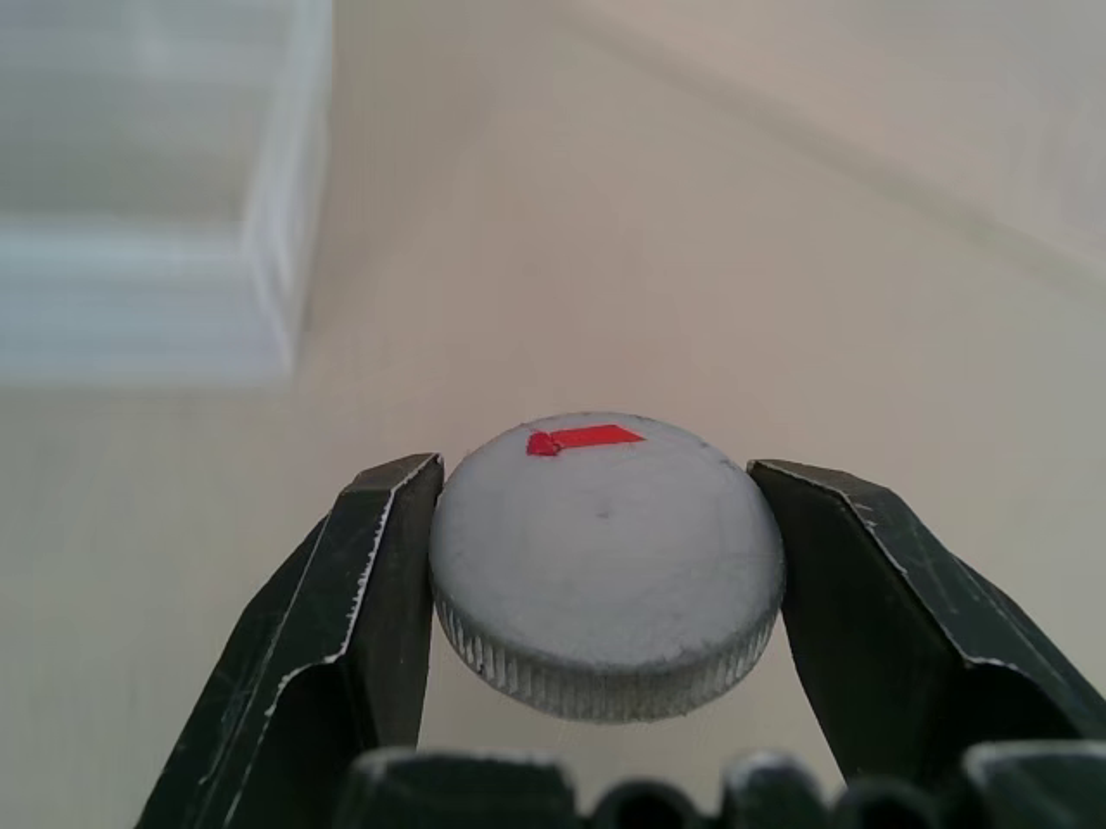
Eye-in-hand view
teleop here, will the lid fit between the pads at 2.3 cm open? no
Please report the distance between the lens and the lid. 8.0 cm
